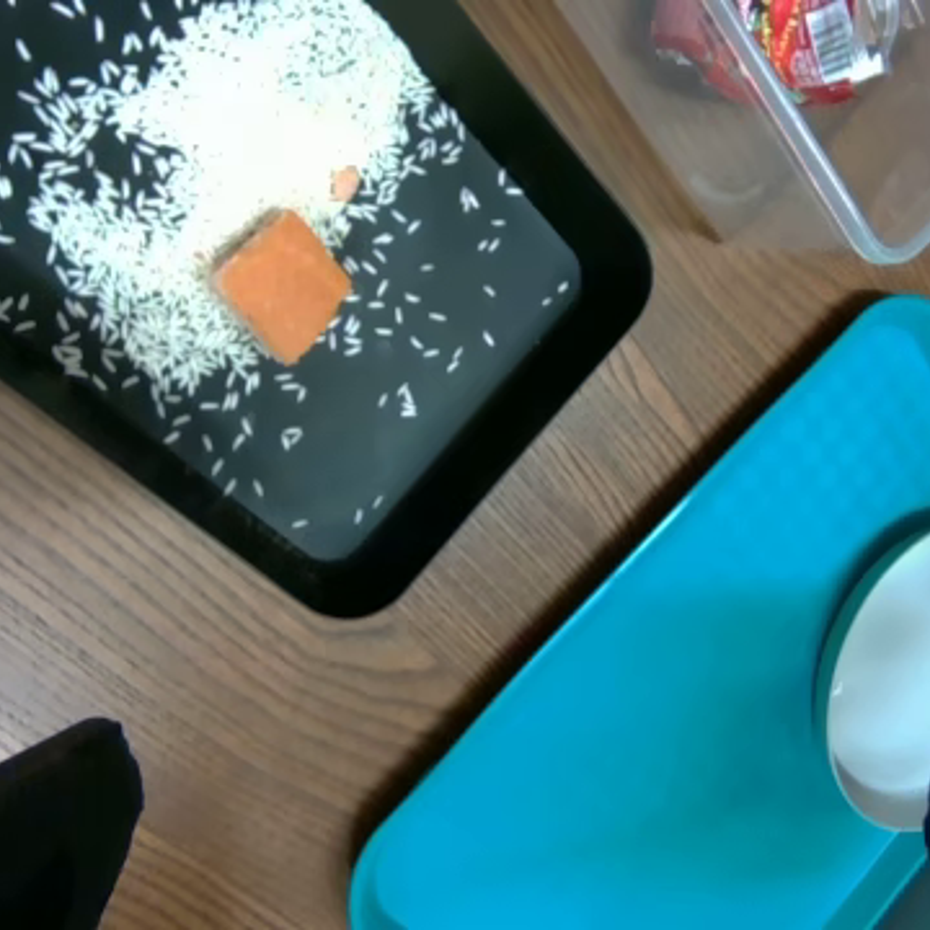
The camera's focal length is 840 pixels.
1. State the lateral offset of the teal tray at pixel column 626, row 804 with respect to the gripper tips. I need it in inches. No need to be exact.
right by 2
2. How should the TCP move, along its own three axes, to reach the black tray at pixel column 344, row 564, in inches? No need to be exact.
left by 3, down by 4, forward by 8
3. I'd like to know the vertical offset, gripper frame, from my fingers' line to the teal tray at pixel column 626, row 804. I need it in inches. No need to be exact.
down by 10
